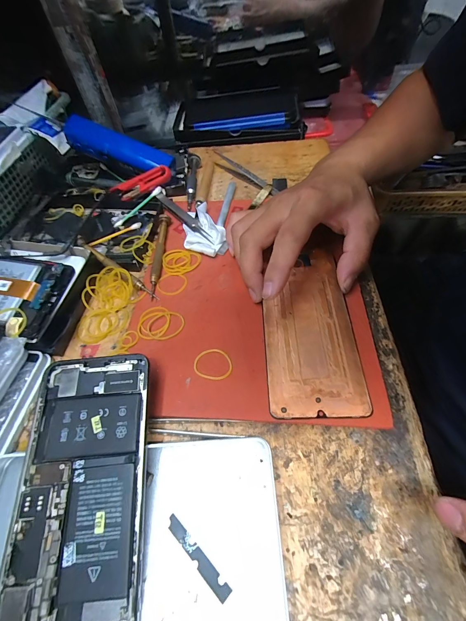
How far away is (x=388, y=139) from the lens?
0.949ft

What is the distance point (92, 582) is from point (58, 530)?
0.109 feet

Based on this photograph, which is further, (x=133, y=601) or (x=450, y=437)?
(x=450, y=437)

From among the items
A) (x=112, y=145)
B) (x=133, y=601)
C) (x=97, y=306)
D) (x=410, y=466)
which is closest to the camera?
(x=133, y=601)

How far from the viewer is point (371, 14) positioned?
0.590 metres

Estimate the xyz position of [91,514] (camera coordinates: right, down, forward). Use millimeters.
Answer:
(-82, 118, 160)

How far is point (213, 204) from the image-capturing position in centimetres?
33.3

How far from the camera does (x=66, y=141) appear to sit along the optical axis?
1.129 ft

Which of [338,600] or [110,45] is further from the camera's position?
[110,45]

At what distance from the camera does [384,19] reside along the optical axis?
620 mm

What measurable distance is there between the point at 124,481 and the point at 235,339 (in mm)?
121

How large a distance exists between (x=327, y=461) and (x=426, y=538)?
0.197 ft

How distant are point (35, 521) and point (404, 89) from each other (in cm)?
53.1

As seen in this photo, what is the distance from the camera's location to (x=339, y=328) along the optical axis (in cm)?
22.1

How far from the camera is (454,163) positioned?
0.490 meters

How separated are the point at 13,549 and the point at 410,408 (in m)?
0.258

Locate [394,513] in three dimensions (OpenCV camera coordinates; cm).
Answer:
(9.4, 11.8, 16.1)

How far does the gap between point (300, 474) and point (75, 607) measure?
138 millimetres

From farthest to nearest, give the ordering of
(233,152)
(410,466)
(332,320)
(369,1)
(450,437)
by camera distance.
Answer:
1. (369,1)
2. (233,152)
3. (450,437)
4. (332,320)
5. (410,466)

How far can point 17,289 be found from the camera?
0.240 meters

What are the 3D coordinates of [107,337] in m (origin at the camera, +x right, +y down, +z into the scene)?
(-0.112, 0.024, 0.247)

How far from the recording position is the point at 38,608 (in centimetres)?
14.3

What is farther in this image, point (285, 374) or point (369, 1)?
point (369, 1)
